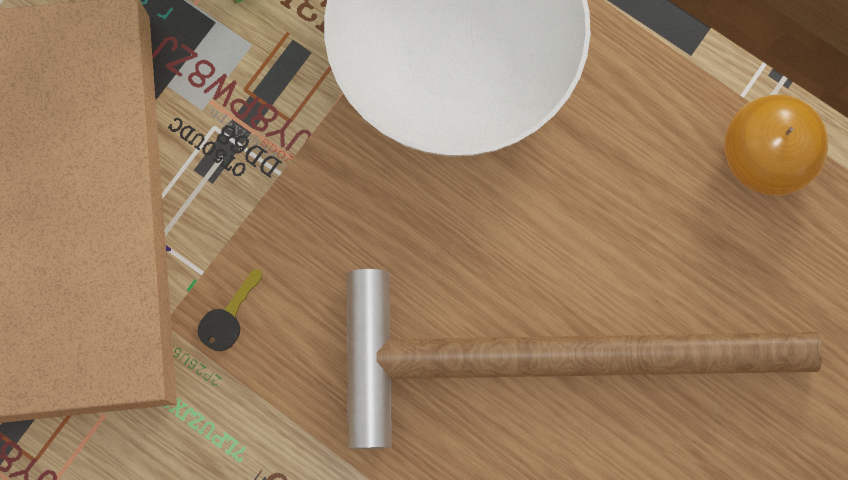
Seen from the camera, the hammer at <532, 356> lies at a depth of 35.1 in.
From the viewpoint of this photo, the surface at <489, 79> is 37.3 in away.
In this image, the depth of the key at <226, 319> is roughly 36.1 in.
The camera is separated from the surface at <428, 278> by 36.5 in.
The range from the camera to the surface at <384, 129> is 34.9 in.
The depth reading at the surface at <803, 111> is 35.1 in.
